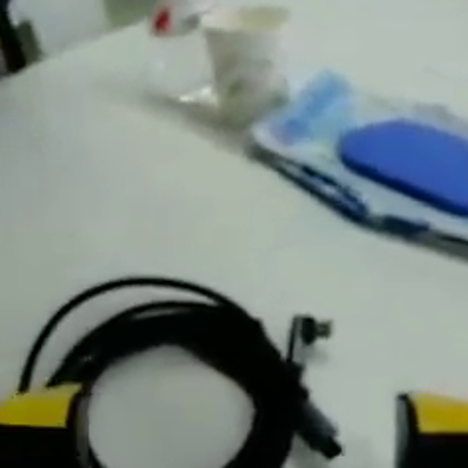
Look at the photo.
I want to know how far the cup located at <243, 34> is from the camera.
0.261m
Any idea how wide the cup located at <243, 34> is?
0.050m
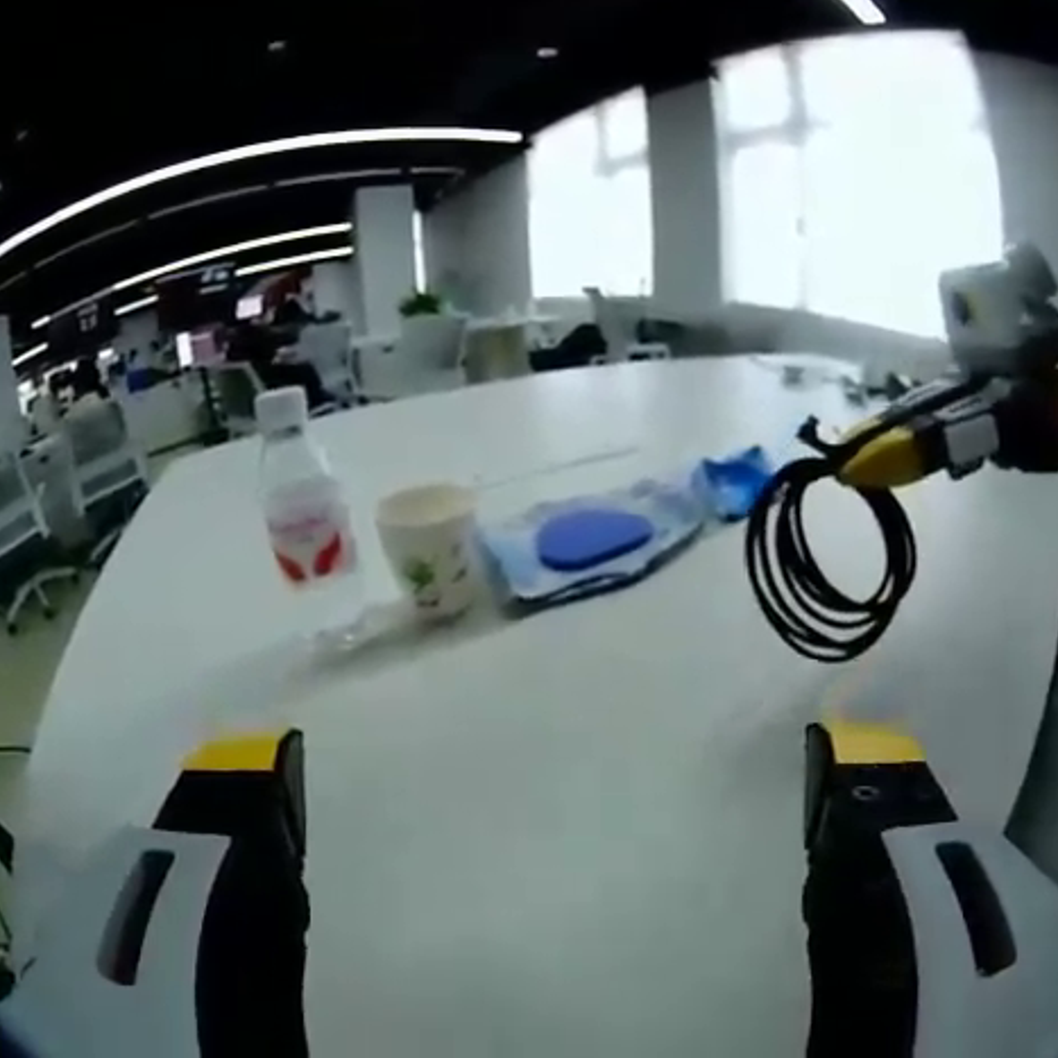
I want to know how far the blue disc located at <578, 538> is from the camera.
0.409m
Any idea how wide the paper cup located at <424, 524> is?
0.058m
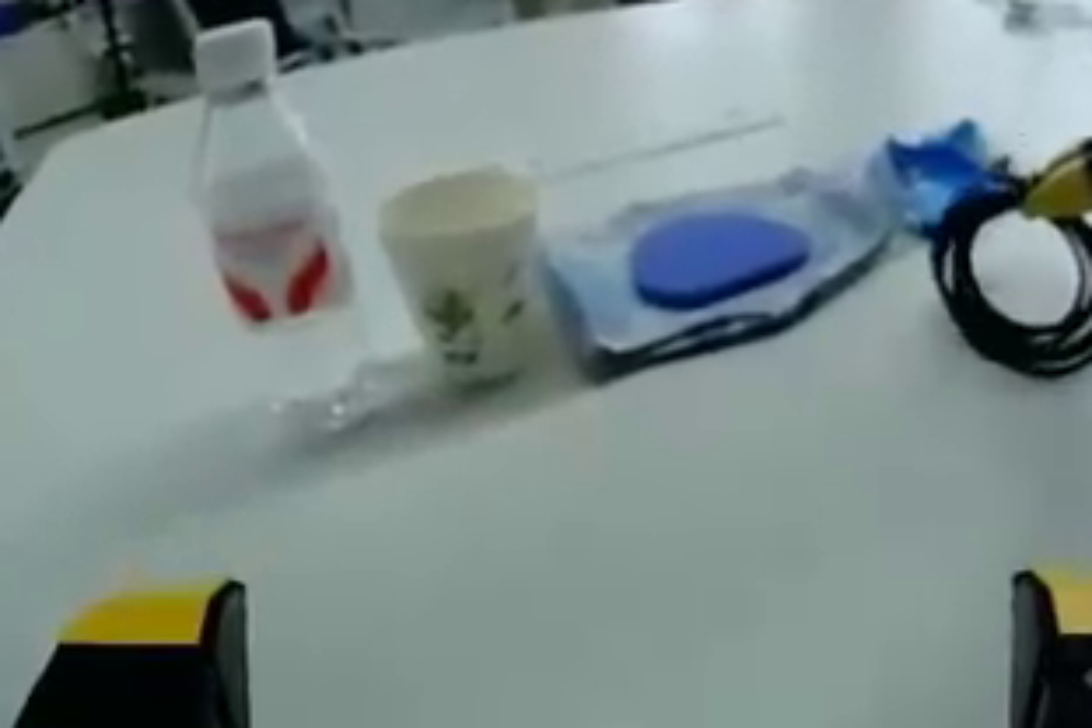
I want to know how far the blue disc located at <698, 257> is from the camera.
0.407m
